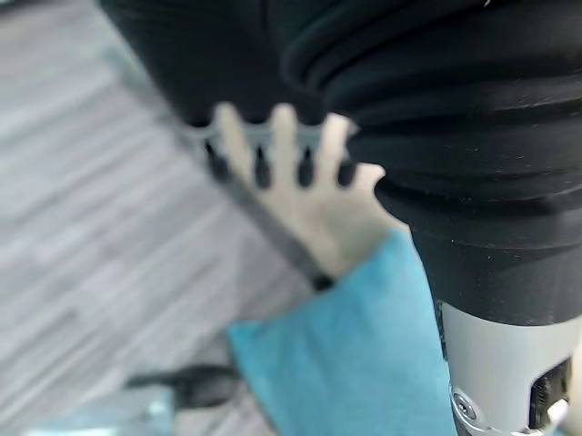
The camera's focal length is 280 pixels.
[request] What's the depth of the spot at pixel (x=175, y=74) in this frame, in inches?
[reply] 4.1 inches
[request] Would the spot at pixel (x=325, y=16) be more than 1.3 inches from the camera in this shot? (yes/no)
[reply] yes
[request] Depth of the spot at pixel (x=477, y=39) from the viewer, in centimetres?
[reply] 5.2 centimetres
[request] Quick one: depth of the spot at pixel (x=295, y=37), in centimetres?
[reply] 6.8 centimetres
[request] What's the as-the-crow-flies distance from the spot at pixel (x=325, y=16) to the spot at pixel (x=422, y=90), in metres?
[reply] 0.026 metres
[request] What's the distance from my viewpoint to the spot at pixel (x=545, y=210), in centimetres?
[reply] 6.5 centimetres
